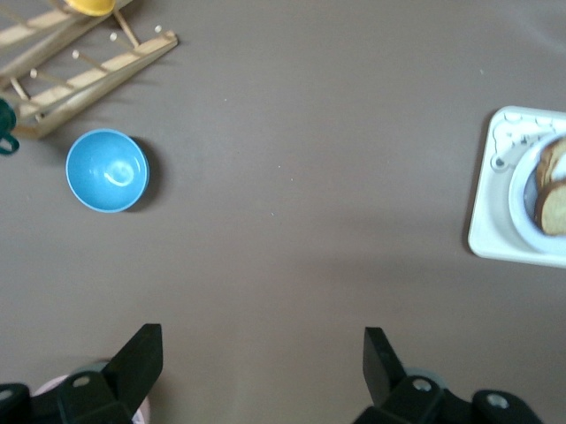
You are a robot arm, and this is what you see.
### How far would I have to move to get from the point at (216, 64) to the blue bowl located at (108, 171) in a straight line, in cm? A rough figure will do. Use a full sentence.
The real-world distance between the point at (216, 64) and the blue bowl located at (108, 171) is approximately 27cm.

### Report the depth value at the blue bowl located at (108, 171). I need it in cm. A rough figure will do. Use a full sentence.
The depth at the blue bowl located at (108, 171) is 60cm.

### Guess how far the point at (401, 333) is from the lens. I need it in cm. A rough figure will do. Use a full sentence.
Seen from the camera, the point at (401, 333) lies at a depth of 64cm.

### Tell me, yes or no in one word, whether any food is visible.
Yes

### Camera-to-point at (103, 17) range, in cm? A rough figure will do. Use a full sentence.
Along the camera's viewing axis, the point at (103, 17) is 57cm out.

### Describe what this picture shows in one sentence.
A gripper's black fingers reach over a grayish-brown surface with a blue bowl, a wooden rack with pegs, and a white tray holding a plate of bread slices.

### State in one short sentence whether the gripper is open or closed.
The gripper is open.

